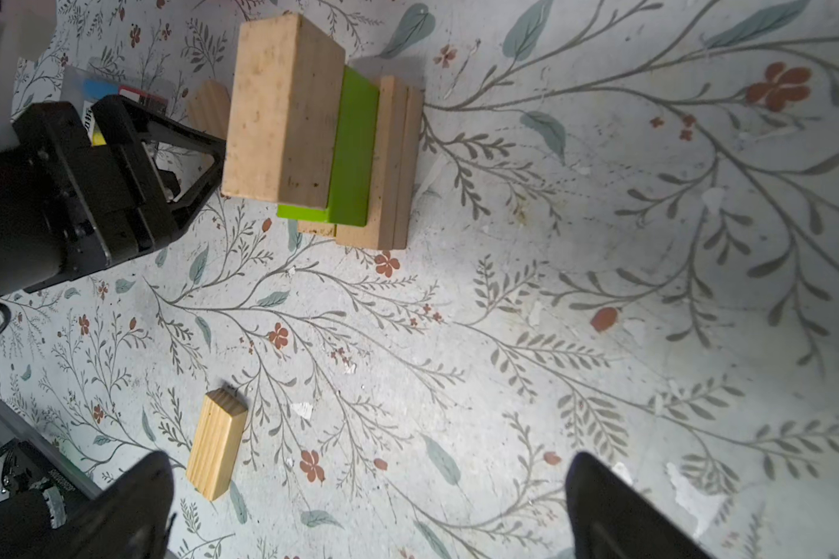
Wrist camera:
Would a depth camera at this viewpoint give the plain pale wood block @ (223, 416) a greater depth reading than the green block @ (349, 190)?
Options: yes | no
yes
Loading items starting from the right side of the image, is the plain pale wood block @ (223, 416) loaded before or after the grooved pale wood block @ (376, 234)?
Options: before | after
after
If the plain pale wood block @ (223, 416) got shoved away from the green block @ (349, 190), would it move to the right from the camera's view?
Options: no | yes
no
